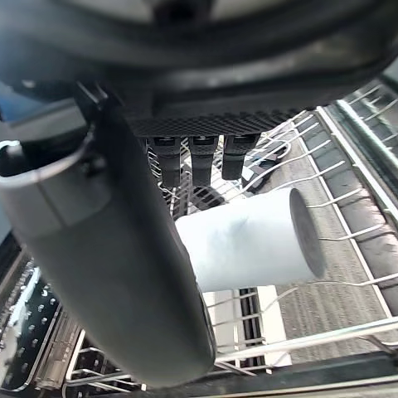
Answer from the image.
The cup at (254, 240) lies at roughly 173 mm from the camera.
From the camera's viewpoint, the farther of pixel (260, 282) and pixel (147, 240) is pixel (260, 282).
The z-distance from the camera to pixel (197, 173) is 158 mm.
